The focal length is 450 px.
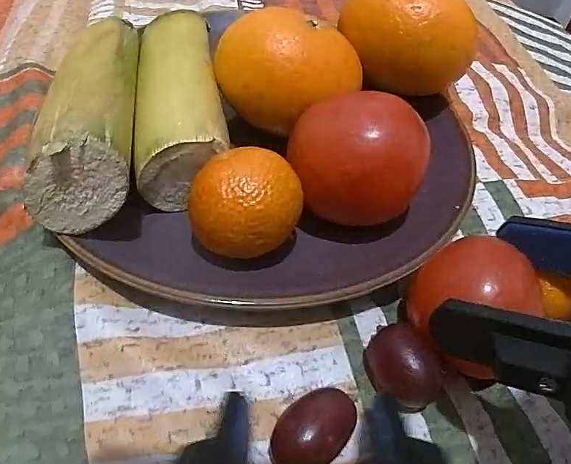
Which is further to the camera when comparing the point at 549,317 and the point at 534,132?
the point at 534,132

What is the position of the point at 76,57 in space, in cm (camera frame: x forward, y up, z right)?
(15.4, 7.0, -8.2)

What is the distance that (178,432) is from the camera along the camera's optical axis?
0.114 metres

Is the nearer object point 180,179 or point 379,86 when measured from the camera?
point 180,179

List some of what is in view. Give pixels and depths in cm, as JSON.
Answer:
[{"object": "purple plate", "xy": [350, 274], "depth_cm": 14.2}, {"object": "dark red plum-like fruit", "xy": [313, 435], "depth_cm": 10.7}]

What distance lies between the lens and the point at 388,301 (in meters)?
0.150

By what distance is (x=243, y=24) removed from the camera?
16.9cm

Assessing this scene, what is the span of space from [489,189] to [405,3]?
9.2 centimetres

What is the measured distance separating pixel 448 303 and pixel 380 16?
13.1cm

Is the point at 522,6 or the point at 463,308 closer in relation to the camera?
the point at 463,308

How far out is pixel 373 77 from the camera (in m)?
0.197

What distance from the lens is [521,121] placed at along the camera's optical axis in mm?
240

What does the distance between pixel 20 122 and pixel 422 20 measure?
186 mm

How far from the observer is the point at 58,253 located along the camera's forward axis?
0.457 feet

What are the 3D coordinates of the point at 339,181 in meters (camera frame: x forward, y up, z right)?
(0.143, 0.016, 0.017)

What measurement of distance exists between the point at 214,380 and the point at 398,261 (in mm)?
70

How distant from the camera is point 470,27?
7.26 inches

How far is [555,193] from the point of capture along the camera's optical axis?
19.8 centimetres
